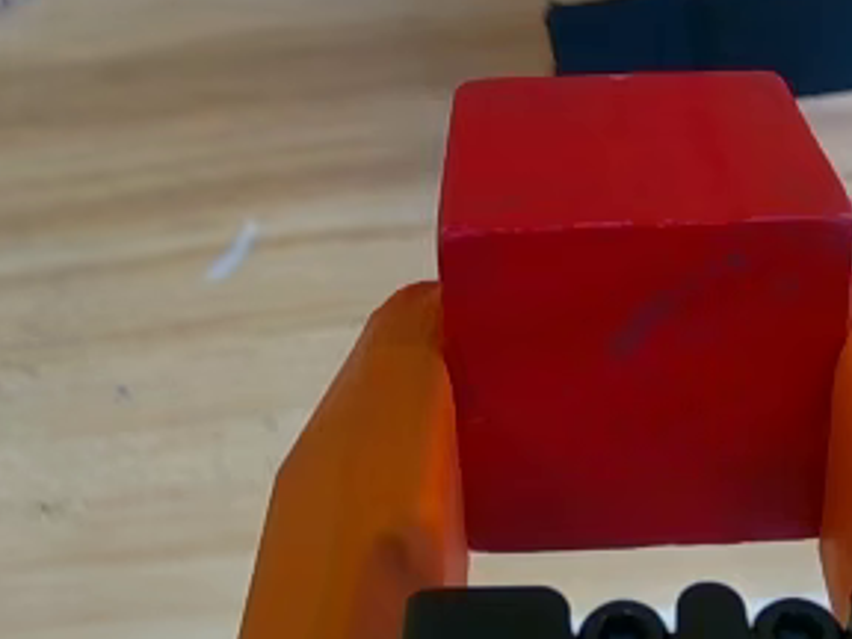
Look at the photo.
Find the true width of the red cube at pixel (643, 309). Roughly 3.9cm
